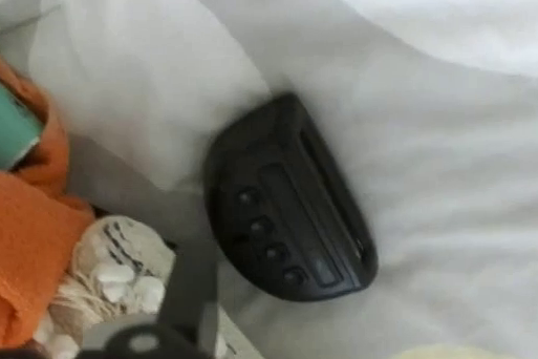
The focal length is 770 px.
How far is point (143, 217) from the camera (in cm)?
38.5
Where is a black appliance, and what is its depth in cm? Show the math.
Position in the image: (289, 208)
Endpoints: (235, 120), (325, 299)
Size in pixels = sqrt((325 - 235)^2 + (299 - 120)^2) = 200 px
Physical size: about 9.5 cm
Depth = focal length * physical size / size in pixels = 770 * 9.5 / 200 = 36.6 cm
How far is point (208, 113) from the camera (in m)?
0.36
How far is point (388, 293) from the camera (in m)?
0.41
